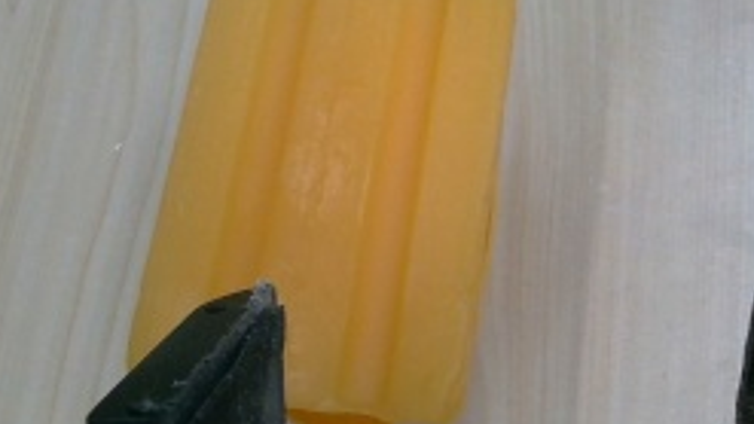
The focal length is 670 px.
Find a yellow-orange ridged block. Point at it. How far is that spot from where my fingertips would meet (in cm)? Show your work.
Where the fingertips would meet: pixel (511, 331), depth: about 11.4 cm
Yellow-orange ridged block: pixel (331, 187), depth: about 14.0 cm
Forward = object depth - fingertip depth = 14.0 - 11.4 = 2.6 cm
Right of the fingertips: about -3.6 cm
Down from the fingertips: about -2.9 cm
Total distance = sqrt(forward^2 + right^2 + down^2) = sqrt(2.6^2 + (-3.6)^2 + (-2.9)^2) = 5.3 cm
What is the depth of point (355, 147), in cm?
14.2
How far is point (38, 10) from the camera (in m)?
0.25
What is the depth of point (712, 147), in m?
0.23
